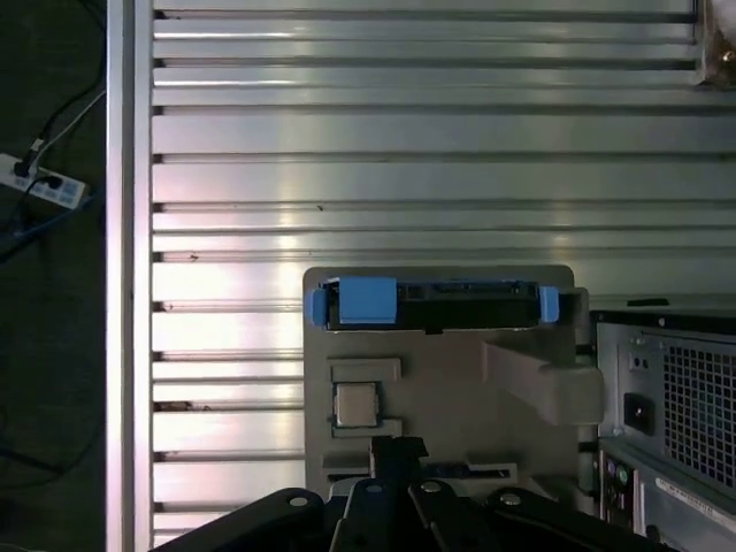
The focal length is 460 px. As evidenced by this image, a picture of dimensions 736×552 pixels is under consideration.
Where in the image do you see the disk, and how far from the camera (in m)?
(437, 300), 0.214 m

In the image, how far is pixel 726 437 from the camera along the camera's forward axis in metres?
0.254

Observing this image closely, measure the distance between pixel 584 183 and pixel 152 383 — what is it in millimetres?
390

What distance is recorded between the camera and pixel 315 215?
37.1cm

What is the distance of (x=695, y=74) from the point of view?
381 millimetres

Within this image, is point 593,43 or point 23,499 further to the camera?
point 23,499

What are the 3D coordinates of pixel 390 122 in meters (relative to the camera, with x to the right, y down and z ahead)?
(0.020, -0.132, 0.374)

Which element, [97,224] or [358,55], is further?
[97,224]

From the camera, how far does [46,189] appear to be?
1.162 meters

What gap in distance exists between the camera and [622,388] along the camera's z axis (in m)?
0.353

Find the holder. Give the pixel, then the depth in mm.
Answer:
[460,380], 361 mm

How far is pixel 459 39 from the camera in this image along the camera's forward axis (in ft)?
1.236

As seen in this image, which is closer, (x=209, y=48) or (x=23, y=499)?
(x=209, y=48)

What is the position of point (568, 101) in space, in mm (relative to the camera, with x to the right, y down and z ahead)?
(169, -151, 377)

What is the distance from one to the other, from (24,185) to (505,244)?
4.217 ft

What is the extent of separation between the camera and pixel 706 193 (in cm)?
37.8

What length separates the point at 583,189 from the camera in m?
0.376

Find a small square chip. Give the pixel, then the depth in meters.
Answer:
[353,405], 0.349 meters

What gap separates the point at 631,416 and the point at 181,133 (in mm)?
415

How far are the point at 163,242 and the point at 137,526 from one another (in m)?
0.228
